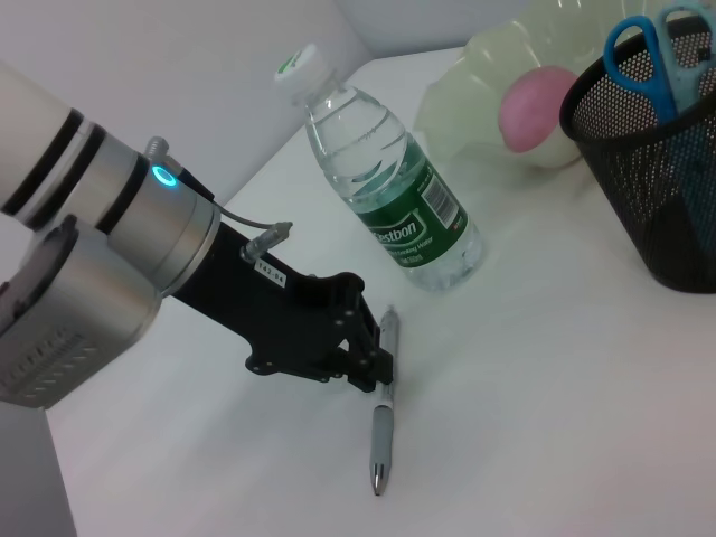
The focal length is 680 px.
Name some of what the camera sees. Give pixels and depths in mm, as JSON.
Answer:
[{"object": "pen", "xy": [385, 417], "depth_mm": 405}, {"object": "bottle", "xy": [392, 190], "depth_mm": 412}, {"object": "peach", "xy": [542, 106], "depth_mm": 447}]

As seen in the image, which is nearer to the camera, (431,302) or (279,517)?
(279,517)

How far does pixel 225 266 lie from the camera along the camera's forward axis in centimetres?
34.1

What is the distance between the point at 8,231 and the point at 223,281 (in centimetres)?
53.9

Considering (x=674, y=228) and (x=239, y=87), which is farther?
(x=239, y=87)

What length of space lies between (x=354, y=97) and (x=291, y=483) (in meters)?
0.24

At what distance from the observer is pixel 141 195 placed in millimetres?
312

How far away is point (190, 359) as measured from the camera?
626 millimetres

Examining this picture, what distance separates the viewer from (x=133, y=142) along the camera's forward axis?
81.4 cm

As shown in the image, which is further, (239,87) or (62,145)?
(239,87)

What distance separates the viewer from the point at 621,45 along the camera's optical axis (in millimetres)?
327

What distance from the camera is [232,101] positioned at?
34.03 inches

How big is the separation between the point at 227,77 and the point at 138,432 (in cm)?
46.4

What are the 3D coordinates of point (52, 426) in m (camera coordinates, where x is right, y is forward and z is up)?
(-0.329, 0.718, -0.164)

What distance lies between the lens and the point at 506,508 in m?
0.32

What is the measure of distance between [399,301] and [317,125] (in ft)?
0.48

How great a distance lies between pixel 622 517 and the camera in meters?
0.28

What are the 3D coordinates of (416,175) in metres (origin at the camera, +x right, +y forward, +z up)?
(0.031, 0.415, 0.058)
